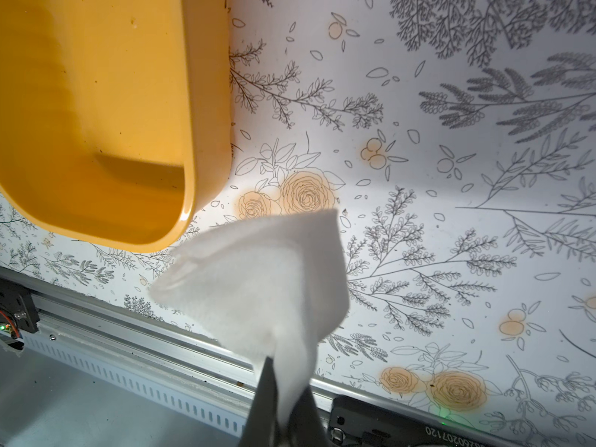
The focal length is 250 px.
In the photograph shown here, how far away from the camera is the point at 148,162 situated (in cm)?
19.4

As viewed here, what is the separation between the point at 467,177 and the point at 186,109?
15.4cm

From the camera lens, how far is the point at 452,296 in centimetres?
17.8

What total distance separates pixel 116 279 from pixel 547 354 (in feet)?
1.210

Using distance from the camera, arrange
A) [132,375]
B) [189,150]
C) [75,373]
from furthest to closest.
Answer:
[75,373], [132,375], [189,150]

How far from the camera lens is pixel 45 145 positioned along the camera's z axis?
17.4cm

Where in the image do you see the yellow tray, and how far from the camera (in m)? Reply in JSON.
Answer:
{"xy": [72, 116], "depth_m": 0.187}

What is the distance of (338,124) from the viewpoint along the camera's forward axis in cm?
15.7

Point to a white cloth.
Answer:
(259,278)

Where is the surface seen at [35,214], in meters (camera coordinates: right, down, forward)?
(-0.178, -0.006, 0.156)

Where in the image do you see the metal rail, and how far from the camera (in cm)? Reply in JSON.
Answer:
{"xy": [151, 348], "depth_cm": 28.4}

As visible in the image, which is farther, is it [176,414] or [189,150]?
[176,414]

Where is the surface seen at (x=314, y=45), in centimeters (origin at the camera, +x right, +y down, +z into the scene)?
(0.9, -9.5, 14.6)

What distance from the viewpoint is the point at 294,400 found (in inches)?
2.73

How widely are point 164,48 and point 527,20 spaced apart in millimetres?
199

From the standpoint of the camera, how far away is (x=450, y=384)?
202 millimetres

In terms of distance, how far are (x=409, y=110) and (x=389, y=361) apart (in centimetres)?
17.5

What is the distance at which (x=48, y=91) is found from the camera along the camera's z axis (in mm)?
172

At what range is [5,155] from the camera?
0.503ft

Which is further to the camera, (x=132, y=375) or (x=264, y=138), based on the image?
(x=132, y=375)
